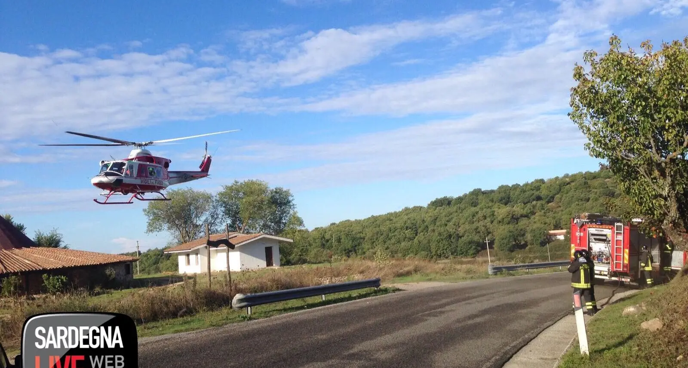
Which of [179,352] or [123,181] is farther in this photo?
[123,181]

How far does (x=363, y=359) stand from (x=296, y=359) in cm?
114

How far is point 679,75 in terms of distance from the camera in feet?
39.3

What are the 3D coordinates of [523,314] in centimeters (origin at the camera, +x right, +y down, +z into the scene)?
(469, 341, 1419)

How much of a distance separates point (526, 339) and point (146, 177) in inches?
636

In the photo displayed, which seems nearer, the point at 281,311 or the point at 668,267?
the point at 281,311

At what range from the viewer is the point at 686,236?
552 inches

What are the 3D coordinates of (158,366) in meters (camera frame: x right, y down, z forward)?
(-2.98, 2.93, 8.70)

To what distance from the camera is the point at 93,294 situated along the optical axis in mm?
30359

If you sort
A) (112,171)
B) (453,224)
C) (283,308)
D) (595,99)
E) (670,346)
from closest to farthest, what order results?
(670,346) → (595,99) → (283,308) → (112,171) → (453,224)

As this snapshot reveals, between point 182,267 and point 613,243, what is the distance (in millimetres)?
43108

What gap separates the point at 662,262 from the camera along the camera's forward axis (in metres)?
23.1

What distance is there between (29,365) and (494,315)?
13.0 meters

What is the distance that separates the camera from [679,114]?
1163 cm

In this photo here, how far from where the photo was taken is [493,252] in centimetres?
5562

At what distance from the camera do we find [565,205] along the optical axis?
68062 millimetres

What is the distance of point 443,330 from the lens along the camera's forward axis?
38.3 ft

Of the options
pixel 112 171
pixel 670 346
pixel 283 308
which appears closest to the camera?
pixel 670 346

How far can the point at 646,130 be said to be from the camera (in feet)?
41.2

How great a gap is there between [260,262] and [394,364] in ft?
138

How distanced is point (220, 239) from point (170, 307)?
2776mm

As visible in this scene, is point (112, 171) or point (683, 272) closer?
point (683, 272)

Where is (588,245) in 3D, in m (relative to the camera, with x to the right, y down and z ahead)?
(10.08, 2.55, 22.33)
